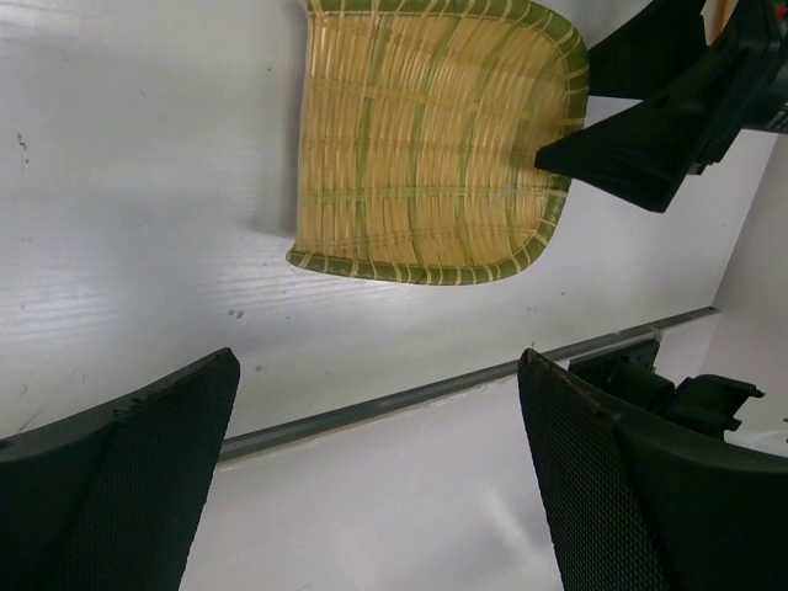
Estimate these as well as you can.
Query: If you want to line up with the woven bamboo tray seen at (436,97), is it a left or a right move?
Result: right
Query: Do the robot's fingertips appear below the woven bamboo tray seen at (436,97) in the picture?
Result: yes
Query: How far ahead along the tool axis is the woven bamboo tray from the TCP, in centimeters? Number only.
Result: 19
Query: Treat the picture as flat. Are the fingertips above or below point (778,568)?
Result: above
